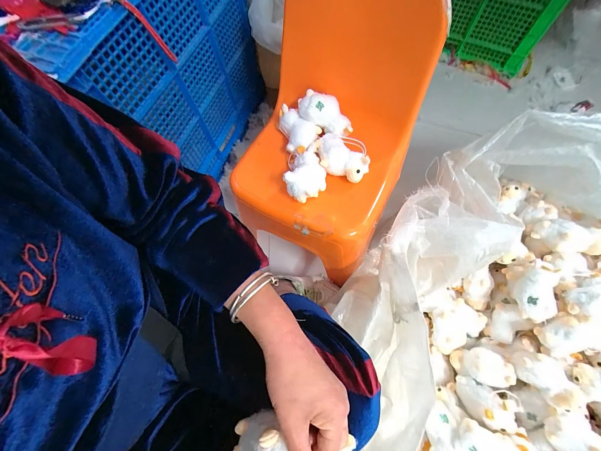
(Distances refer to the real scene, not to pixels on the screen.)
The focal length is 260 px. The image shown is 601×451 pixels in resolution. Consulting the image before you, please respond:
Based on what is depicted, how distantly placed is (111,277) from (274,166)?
1.255 feet

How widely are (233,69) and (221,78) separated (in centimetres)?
5.6

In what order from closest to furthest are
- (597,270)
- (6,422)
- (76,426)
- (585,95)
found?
1. (6,422)
2. (76,426)
3. (597,270)
4. (585,95)

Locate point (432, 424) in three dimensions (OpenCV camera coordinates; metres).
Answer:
(0.270, 0.406, 0.523)

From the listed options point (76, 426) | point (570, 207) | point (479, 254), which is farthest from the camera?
point (570, 207)

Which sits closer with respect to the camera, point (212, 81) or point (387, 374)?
point (387, 374)

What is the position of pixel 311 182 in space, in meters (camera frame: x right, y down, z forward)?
(0.020, -0.082, 0.485)

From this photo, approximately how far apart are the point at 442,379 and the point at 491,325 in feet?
0.578

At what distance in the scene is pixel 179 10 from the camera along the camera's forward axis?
57.3 centimetres

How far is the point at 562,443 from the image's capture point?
0.457 metres

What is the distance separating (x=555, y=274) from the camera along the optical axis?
53.9 centimetres

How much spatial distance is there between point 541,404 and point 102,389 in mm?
752

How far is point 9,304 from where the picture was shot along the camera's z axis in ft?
0.541

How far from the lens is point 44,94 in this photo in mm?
182

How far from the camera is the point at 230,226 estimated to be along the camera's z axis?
30.8cm

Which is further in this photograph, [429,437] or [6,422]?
[429,437]

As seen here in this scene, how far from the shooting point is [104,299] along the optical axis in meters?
0.239

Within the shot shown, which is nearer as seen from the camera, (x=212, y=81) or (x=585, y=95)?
(x=212, y=81)

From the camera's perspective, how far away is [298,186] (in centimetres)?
47.6

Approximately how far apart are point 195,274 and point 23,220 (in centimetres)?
19.4

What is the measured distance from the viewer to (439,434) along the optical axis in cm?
51.0

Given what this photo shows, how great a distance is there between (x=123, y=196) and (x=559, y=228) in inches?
32.62

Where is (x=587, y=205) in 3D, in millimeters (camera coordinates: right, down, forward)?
(640, -45, 573)
